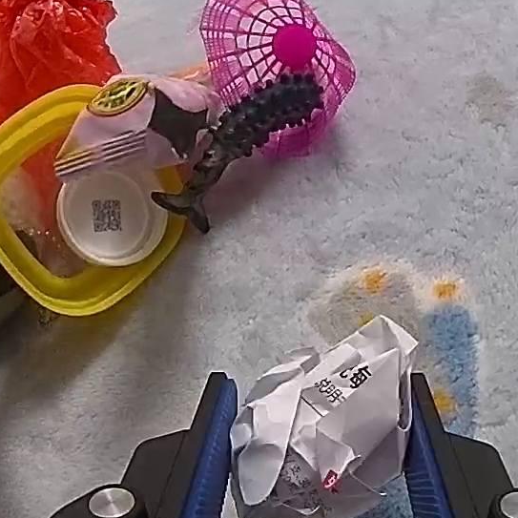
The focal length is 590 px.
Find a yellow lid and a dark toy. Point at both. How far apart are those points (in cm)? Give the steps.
Yellow lid: at (44, 118), depth ≈ 17.8 cm
Dark toy: at (293, 97), depth ≈ 20.1 cm
Gap in the image plane ≈ 8.4 cm
Depth gap = 20.1 − 17.8 = 2.3 cm
Straight-line distance = √(gap in the image plane² + depth gap²) = √(8.4² + 2.3²) = 8.7 cm
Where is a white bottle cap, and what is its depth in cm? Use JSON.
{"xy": [108, 217], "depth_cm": 19.8}
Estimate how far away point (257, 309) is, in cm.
18.5
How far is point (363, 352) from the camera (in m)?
0.113
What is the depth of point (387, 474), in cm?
10.8
